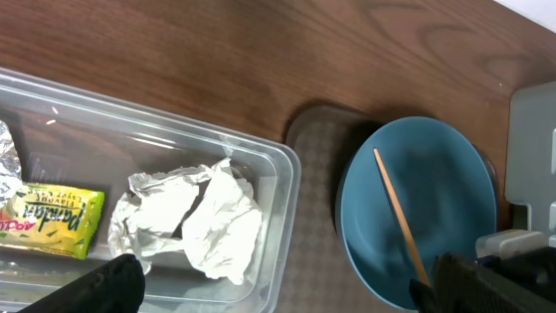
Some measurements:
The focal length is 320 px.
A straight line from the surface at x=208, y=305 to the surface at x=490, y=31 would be 52.1cm long.
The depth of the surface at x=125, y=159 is 29.9cm.
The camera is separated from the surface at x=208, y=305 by 23.6cm.
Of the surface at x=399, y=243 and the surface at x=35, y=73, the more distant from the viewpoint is the surface at x=399, y=243.
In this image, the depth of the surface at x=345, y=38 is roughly 38.6cm.
